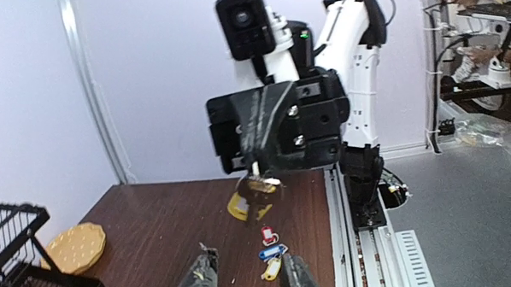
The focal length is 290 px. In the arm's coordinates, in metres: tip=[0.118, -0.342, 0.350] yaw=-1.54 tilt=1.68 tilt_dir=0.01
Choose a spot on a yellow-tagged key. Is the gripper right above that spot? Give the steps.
Yellow-tagged key: at (270, 273)
Where the gripper would land: below the picture
Gap right in the picture ≈ -0.033 m
Gap up in the picture ≈ 0.282 m
Picture right, in the arm's axes = (cos(yaw), sin(yaw)) = (cos(-1.54), sin(-1.54)) = (0.031, -1.000)
Picture up, in the arm's axes = (-sin(yaw), cos(yaw)) = (1.000, 0.031)
Move = gap right × picture right + gap up × picture up = -0.033 × (0.031, -1.000) + 0.282 × (1.000, 0.031) = (0.281, 0.042) m
Goal = tip + move = (0.118, -0.342) + (0.281, 0.042) = (0.399, -0.300) m
Length of the move = √(0.281² + 0.042²) = 0.284 m
Lined up (within 0.02 m)? 0.284 ≥ 0.02, so no
